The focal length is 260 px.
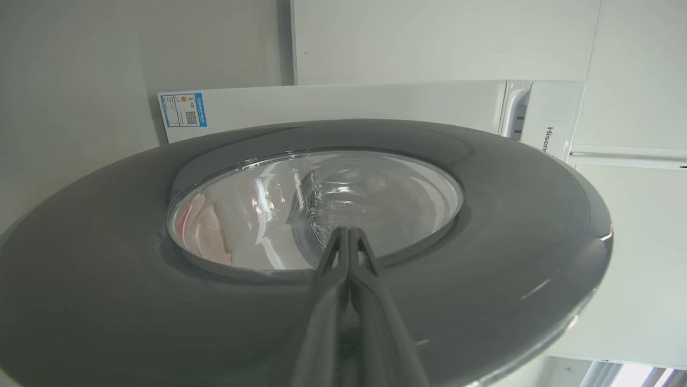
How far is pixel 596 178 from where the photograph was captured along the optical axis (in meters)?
0.741

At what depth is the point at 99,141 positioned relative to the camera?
450mm

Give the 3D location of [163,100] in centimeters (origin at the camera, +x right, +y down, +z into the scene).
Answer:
(-36.2, -17.3, 52.0)

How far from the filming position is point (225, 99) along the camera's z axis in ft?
1.603

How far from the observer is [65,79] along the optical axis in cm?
39.4

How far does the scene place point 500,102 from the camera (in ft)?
1.254

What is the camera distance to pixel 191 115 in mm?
517

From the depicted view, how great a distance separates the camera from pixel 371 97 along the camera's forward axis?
0.414 m

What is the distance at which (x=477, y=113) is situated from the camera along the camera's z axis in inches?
15.42

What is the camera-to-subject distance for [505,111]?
15.23 inches

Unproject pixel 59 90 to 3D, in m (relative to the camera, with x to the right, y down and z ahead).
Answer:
(-0.447, -0.151, 0.387)

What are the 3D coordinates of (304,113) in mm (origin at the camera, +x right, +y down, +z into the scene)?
(-67, -127, 458)
